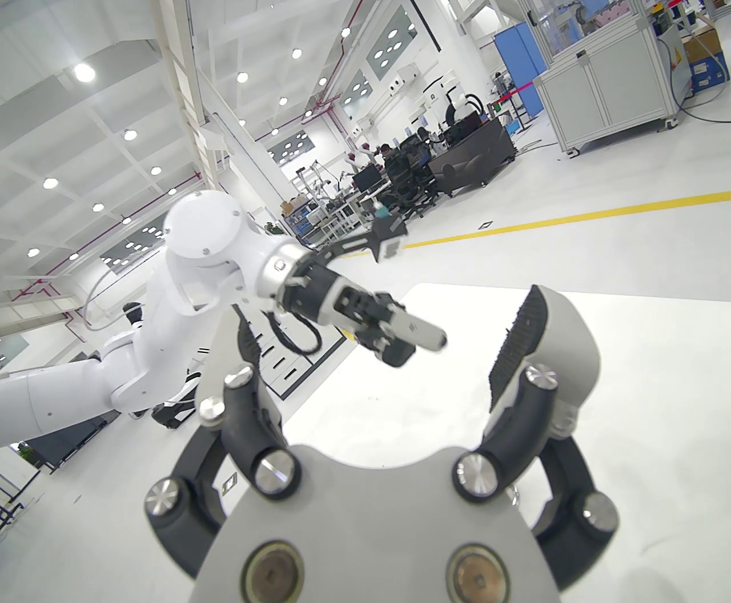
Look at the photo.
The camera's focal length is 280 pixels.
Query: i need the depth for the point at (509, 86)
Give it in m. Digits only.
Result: 5.97
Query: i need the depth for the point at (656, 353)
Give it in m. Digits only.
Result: 0.31
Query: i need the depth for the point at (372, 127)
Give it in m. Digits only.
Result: 6.77
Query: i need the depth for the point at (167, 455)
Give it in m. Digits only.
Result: 2.72
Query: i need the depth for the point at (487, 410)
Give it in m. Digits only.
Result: 0.39
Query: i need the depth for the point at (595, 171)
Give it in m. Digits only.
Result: 2.17
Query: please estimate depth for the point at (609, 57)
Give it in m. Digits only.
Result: 1.96
